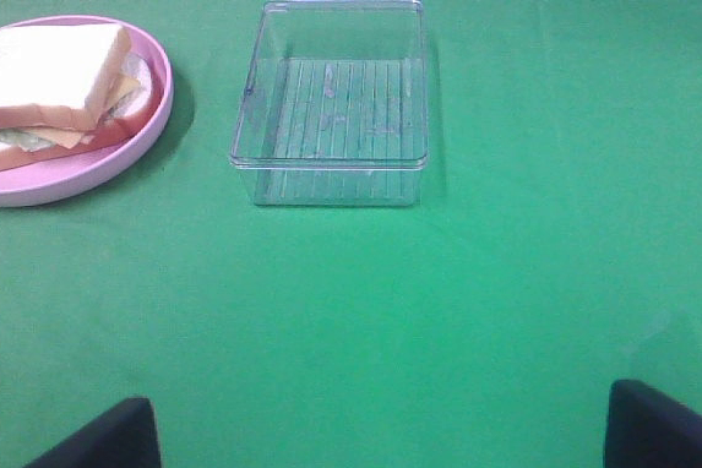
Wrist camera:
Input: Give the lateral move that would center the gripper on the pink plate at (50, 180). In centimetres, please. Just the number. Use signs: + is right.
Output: -21.5
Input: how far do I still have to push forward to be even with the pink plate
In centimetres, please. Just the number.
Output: 32.2
